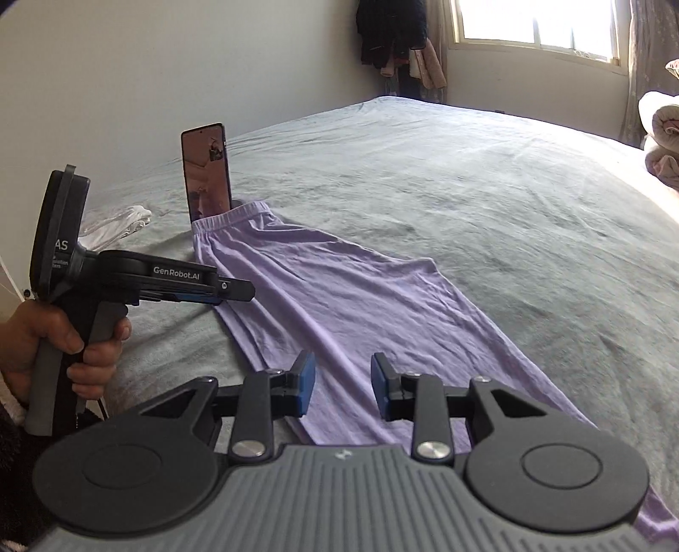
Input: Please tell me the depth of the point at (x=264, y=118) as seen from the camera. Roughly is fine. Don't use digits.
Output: one thousand eight hundred two millimetres
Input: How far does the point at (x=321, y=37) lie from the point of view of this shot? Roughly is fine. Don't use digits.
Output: one thousand eight hundred twenty millimetres
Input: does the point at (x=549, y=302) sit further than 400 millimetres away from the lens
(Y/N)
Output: N
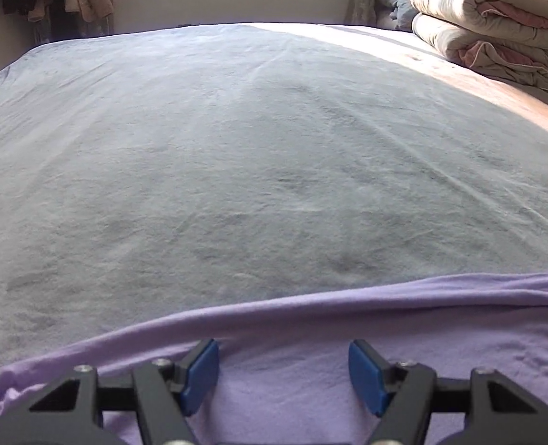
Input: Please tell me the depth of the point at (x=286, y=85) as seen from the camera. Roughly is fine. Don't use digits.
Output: four hundred eighty-nine millimetres
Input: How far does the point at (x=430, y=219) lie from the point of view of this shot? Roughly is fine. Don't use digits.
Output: two hundred forty-eight millimetres
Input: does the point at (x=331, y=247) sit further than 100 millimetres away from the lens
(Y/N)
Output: Y
